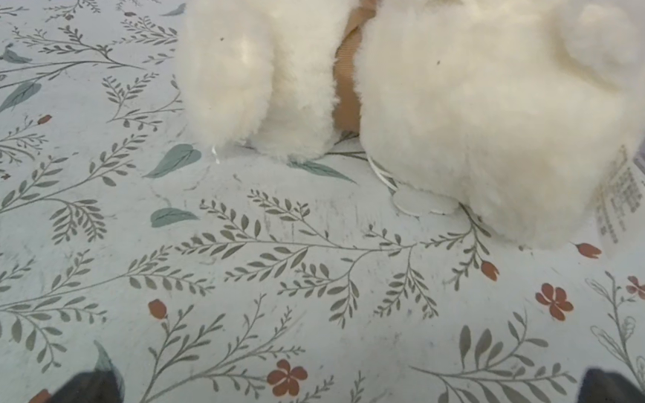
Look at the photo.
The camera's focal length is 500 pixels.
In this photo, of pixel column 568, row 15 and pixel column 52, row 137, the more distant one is pixel column 52, row 137.
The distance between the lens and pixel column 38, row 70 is 338 mm.
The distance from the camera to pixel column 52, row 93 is 323 mm.
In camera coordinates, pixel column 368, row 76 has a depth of 218 mm.
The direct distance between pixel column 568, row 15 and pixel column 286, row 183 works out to 169 mm.
